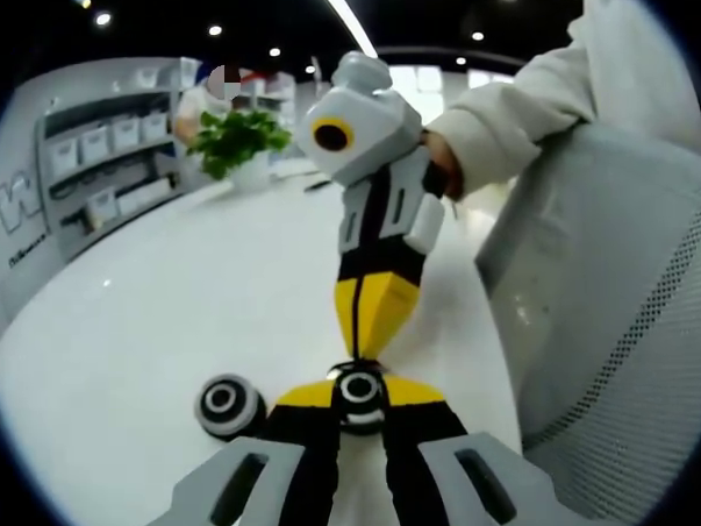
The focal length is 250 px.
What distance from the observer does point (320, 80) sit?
5.519 ft

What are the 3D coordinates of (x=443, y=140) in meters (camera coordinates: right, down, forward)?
(0.080, -0.107, 0.186)

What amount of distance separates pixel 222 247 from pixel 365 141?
11.95 inches

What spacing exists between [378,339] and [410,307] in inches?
0.96

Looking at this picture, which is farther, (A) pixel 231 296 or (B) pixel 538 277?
(A) pixel 231 296

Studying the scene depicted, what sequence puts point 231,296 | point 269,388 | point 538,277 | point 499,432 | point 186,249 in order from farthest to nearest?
point 186,249 > point 231,296 > point 538,277 > point 269,388 > point 499,432

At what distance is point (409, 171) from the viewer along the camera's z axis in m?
0.142

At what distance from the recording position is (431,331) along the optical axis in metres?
0.176

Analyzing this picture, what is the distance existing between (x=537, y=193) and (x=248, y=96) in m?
3.699

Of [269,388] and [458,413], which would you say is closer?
[458,413]

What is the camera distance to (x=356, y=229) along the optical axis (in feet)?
0.552

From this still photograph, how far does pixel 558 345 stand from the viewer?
134 millimetres

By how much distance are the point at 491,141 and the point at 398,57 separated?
18.248 ft

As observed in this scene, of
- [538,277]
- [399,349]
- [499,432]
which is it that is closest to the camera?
[499,432]

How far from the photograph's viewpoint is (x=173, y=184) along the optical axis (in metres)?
2.158

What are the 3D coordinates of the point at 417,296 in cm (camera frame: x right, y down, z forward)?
(3.7, 1.8, 13.1)

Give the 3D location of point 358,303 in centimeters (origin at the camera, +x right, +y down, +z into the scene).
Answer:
(0.5, 2.3, 14.0)

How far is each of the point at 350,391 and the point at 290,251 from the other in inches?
8.98

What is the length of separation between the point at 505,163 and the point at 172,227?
2.267 feet

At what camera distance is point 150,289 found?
10.23 inches

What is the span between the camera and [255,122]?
648 millimetres

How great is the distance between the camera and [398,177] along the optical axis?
0.149m

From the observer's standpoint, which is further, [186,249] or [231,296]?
[186,249]
